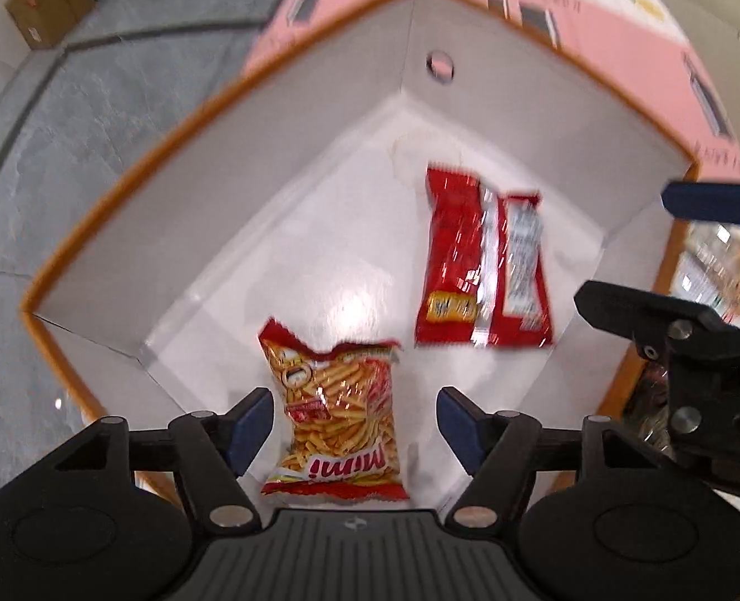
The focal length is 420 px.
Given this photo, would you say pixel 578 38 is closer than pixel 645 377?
No

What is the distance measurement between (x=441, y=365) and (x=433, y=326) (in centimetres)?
2.5

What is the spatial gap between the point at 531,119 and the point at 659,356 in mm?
212

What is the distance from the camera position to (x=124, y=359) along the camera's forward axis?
0.213 m

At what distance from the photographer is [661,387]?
222 mm

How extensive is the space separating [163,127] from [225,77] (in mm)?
189

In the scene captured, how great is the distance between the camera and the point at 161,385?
233 mm

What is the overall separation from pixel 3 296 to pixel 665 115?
1174 millimetres

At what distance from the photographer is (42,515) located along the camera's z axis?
46 millimetres

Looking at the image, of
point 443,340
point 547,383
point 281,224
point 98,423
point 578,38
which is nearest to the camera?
point 98,423

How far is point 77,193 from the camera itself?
71.9 cm

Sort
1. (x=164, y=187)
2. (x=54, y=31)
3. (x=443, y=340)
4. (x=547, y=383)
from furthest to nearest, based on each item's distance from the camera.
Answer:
1. (x=54, y=31)
2. (x=443, y=340)
3. (x=547, y=383)
4. (x=164, y=187)

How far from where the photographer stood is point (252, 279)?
25.7cm

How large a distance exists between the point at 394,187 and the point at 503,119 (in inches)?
3.74

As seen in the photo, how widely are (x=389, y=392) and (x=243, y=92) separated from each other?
163 millimetres

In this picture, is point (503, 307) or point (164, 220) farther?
point (503, 307)

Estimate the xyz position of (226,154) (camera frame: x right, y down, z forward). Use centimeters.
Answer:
(-7.2, -7.4, 19.3)

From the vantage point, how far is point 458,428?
0.122 meters

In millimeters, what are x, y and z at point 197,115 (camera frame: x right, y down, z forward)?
(-75, -81, 158)

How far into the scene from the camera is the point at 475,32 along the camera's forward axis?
220 mm

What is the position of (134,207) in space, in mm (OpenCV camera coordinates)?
(-104, -41, 160)

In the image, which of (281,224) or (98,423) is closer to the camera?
(98,423)

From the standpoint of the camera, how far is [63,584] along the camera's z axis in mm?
35
